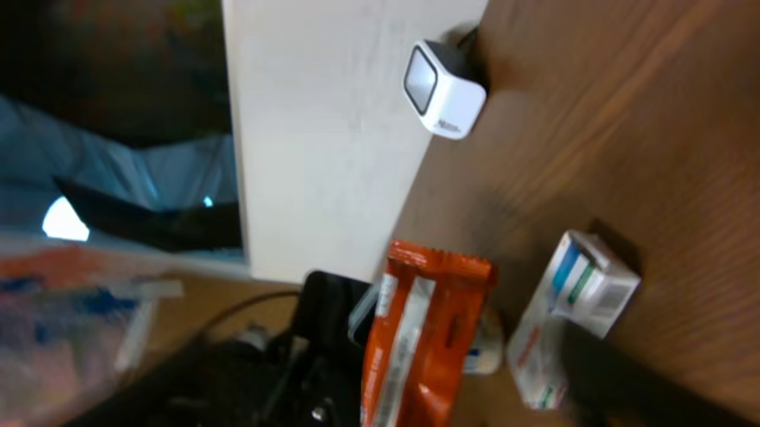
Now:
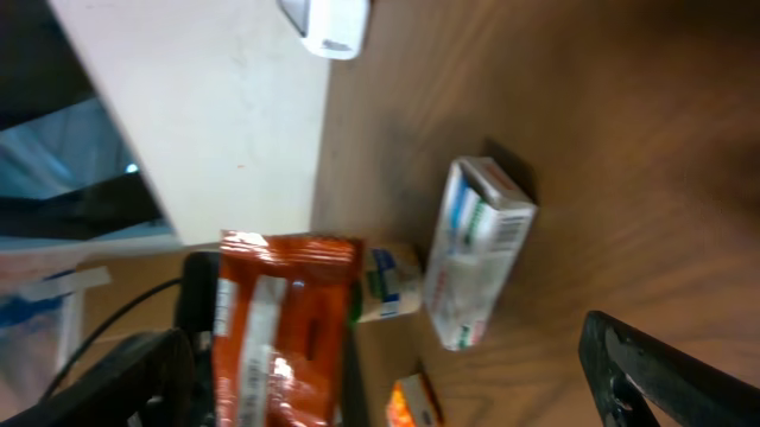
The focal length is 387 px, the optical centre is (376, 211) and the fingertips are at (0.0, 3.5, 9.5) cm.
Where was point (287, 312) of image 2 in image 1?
[435, 306]
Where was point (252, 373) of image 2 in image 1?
[401, 349]
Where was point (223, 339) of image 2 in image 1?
[382, 319]
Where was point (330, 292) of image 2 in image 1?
[470, 297]
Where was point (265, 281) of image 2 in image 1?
[420, 281]
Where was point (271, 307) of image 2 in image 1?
[423, 300]
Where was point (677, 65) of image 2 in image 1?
out of view
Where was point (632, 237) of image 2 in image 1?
[740, 312]
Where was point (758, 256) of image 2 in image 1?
out of view
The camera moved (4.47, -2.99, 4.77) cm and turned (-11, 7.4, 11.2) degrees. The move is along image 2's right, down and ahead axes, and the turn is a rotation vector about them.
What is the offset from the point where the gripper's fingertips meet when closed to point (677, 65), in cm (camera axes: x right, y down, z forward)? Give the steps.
Match in image 1: out of view, so can't triangulate
Depth ≈ 12.5 cm
Right of the camera ≈ 9.9 cm
Down from the camera ≈ -4.8 cm
From the fingertips = (right, down, depth) - fingertips = (9.9, -4.8, 12.5) - (0.0, 3.5, 9.5) = (9.9, -8.3, 3.0) cm
Between the fingers? no
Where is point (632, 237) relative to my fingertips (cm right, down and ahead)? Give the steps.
Match in image 1: (740, 312)
Lens distortion: small
With the camera's turn undone = (740, 312) rotated by (11, -7.4, -11.2) degrees = (656, 171)
Shift in y = 171 - 237 = -66 px
Pixels from centre = 171 - 211 = -40 px
Depth = (focal length · move down - pixels from centre · move ahead) / shift = (387 · (-2.99) - (-40) · 4.77) / (-66) = (-1157.13 - (-190.8)) / (-66) = -966.33 / (-66) = 14.6 cm
Right of the camera = (x - centre x) · depth / focal length = (632 - 376) · 14.6 / 387 = 9.7 cm
Down from the camera = (y - centre y) · depth / focal length = (237 - 211) · 14.6 / 387 = 1.0 cm
From the fingertips = (right, down, depth) - fingertips = (9.7, 1.0, 14.6) - (0.0, 3.5, 9.5) = (9.7, -2.5, 5.1) cm
Between the fingers? no
